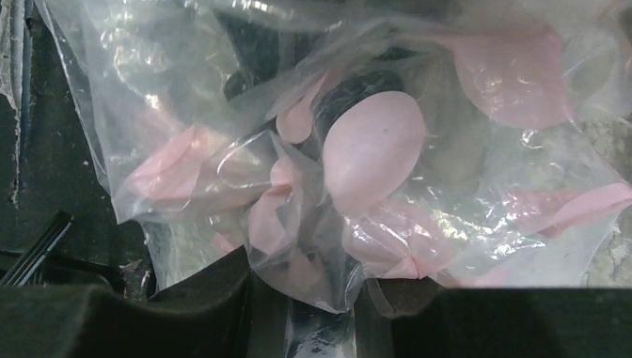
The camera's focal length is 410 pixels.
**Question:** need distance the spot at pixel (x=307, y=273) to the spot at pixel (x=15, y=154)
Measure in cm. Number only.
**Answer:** 16.9

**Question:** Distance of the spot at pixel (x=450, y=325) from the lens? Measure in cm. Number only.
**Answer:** 3.2

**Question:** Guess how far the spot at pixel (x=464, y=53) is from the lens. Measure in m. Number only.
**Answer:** 0.084

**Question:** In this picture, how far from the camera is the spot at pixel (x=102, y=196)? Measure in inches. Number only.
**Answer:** 7.4

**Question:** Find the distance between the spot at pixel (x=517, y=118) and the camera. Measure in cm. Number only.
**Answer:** 8.7

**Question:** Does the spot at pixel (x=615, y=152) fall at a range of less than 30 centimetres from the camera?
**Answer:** yes

